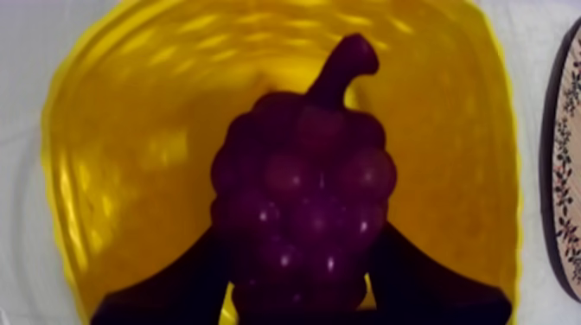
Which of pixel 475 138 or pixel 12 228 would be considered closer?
pixel 475 138

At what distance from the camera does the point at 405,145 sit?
0.193 meters

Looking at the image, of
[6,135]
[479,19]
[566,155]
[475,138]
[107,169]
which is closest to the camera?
[479,19]

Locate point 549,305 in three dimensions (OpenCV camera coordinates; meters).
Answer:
(0.245, 0.133, 0.225)

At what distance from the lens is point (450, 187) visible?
6.13 inches

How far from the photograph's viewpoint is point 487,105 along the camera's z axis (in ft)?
0.387

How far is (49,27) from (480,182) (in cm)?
34.5

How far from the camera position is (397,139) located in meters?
0.199

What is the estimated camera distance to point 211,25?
153 millimetres

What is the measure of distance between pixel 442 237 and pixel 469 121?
0.223 feet

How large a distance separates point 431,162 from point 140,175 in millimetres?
166

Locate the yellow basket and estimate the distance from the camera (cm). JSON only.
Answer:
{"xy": [113, 173], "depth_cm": 16.2}

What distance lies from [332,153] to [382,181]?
18 mm

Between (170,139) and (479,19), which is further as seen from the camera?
(170,139)

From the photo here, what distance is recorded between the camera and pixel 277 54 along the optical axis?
0.207 meters

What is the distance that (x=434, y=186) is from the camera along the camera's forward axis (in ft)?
0.557

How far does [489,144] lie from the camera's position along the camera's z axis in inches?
4.79

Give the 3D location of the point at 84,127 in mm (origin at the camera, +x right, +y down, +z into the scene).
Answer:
(-98, -18, 137)
